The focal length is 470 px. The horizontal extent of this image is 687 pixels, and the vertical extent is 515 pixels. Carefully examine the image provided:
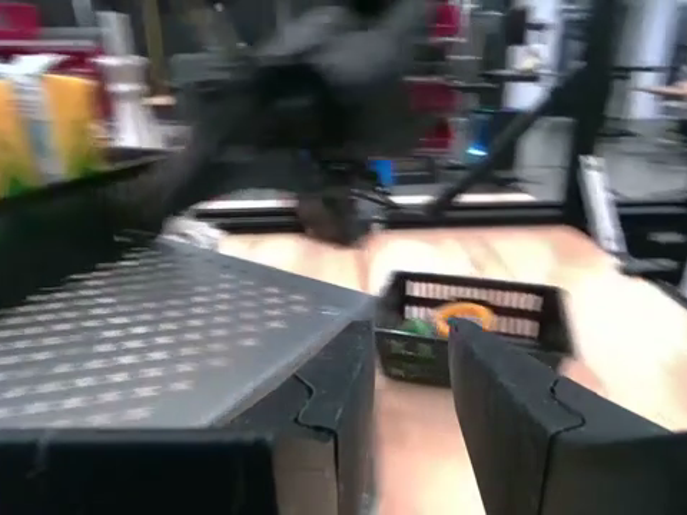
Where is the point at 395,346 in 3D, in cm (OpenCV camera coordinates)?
(3.9, 6.6, 34.1)

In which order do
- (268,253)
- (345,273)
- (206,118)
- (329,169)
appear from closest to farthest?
1. (206,118)
2. (329,169)
3. (345,273)
4. (268,253)

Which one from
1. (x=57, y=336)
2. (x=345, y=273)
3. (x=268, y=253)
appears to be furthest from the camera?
(x=268, y=253)

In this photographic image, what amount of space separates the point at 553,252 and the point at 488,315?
0.289m

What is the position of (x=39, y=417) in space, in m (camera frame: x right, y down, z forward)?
(-0.100, 0.052, 0.157)

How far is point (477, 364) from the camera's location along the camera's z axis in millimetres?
82

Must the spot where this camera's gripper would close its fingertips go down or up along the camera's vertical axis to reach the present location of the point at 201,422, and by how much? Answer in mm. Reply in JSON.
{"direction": "down", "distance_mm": 32}

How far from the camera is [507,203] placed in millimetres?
757

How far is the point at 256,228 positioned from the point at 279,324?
536 mm

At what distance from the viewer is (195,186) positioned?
23.3 cm

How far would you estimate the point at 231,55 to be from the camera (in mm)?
235

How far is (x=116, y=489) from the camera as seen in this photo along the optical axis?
3.6 centimetres

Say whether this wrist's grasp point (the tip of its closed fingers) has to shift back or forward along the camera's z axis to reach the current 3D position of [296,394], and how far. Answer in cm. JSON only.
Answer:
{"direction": "back", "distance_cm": 3.9}

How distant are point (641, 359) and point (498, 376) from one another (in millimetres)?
397

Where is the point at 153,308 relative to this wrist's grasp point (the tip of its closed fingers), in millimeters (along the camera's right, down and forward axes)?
(-107, 4, 117)

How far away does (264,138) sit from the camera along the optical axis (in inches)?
9.47

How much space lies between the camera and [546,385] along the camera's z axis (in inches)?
2.71

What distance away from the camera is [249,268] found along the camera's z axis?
0.266m

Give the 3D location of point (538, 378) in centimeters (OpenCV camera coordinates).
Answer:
(3.1, 1.9, 7.1)

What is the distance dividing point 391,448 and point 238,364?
17.7cm

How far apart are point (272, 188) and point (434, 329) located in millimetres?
198

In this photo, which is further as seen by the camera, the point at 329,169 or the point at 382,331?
the point at 382,331

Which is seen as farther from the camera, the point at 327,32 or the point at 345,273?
the point at 345,273

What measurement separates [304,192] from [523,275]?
1.246ft

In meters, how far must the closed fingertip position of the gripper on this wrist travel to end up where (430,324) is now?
0.296

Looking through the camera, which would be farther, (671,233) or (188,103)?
(671,233)

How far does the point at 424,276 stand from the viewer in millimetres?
430
